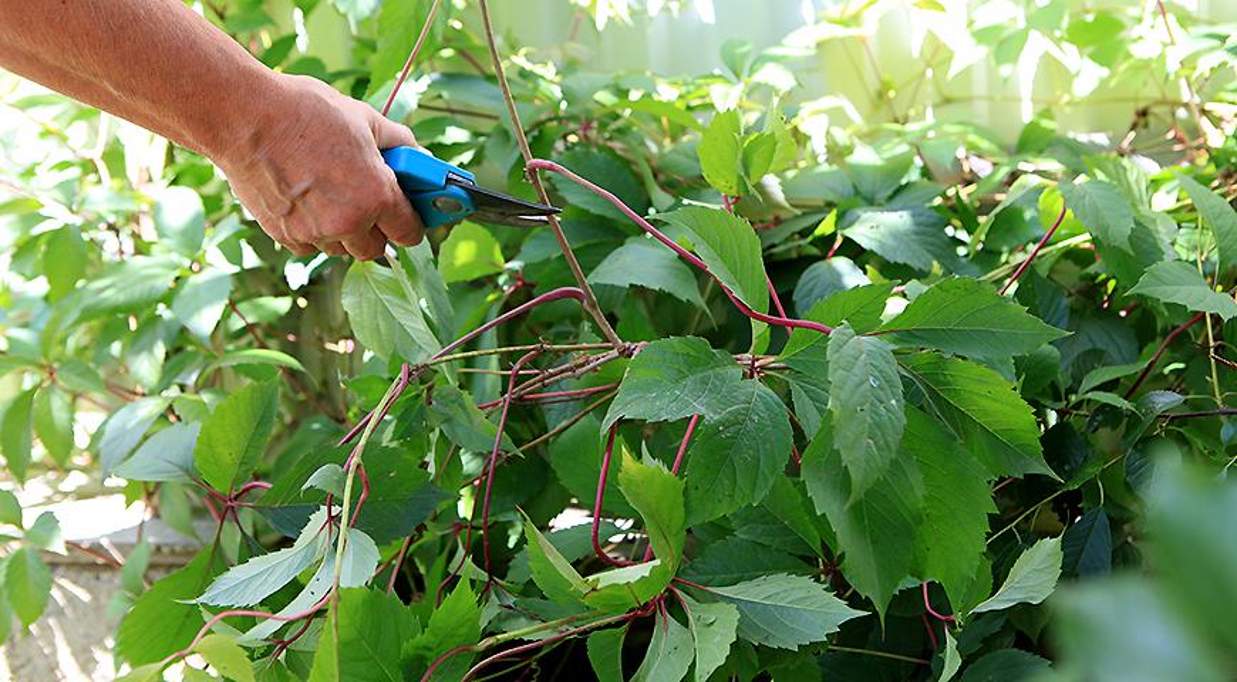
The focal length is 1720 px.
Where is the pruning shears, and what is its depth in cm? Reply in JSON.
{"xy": [457, 193], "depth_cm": 107.4}
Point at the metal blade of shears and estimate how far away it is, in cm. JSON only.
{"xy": [504, 206], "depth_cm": 108.1}
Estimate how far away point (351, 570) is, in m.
0.923
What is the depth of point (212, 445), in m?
1.046
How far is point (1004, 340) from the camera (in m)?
0.888
